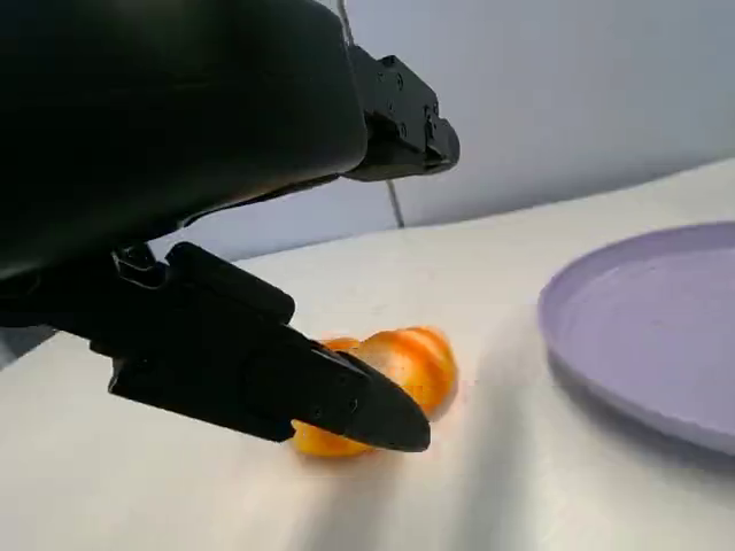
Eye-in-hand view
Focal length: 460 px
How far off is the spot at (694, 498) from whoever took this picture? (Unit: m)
0.173 m or so.

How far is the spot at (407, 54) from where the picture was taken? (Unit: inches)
Depth: 19.3 in.

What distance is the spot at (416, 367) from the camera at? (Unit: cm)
Estimated at 24.8 cm.

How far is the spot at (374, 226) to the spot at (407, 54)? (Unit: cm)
Roughly 20.8 cm.

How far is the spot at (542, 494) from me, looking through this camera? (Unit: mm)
It's 193 mm away.

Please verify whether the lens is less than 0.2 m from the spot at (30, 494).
nope

